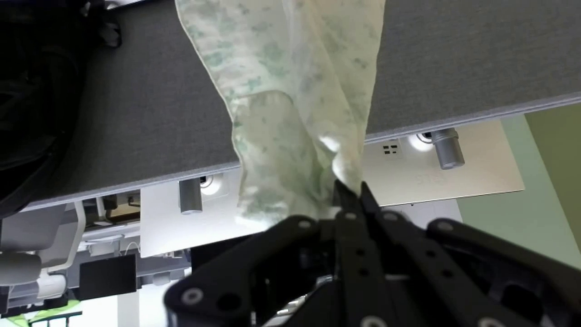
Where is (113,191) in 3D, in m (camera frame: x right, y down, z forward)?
(-0.356, 0.053, 0.663)

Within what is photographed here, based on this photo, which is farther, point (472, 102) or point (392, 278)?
point (472, 102)

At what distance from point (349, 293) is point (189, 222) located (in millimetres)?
938

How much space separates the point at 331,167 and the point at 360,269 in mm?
87

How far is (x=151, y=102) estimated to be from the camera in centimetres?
69.0

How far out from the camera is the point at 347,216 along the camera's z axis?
12.7cm

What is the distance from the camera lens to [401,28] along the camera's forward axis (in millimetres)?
642

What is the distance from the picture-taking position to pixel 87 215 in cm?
310.2

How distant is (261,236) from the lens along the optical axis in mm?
113

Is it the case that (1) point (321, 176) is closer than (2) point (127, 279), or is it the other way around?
(1) point (321, 176)

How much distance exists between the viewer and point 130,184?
651mm

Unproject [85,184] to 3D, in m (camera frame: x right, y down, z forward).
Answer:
(-0.411, 0.038, 0.663)

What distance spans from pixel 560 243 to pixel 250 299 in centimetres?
161.1

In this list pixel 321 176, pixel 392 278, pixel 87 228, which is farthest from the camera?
pixel 87 228

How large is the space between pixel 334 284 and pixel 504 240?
0.063 meters

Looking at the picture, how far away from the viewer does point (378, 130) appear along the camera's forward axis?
1.958 ft

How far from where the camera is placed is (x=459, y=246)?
11.3cm

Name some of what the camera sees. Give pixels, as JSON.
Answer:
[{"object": "white cloth", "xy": [267, 59]}]
